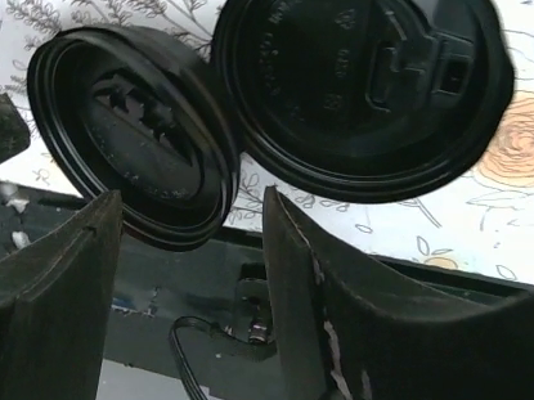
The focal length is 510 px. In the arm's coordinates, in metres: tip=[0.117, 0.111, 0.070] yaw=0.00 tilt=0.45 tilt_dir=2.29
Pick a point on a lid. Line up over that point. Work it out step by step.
Lid: at (363, 61)
Where the gripper would land: (211, 164)
Gap right in the image ≈ 0.042 m
Gap up in the image ≈ 0.028 m
Image right, in the arm's axes = (cos(yaw), sin(yaw)) = (cos(0.00), sin(0.00)) = (1.000, 0.000)
Image up, in the arm's axes = (-sin(yaw), cos(yaw)) = (0.000, 1.000)
Move = gap right × image right + gap up × image up = 0.042 × (1.000, 0.000) + 0.028 × (0.000, 1.000) = (0.042, 0.028) m
Target = tip + move = (0.117, 0.111) + (0.042, 0.028) = (0.159, 0.139) m
Distance to move = √(0.042² + 0.028²) = 0.050 m
Already lined up (within 0.02 m)? 0.050 ≥ 0.02, so no
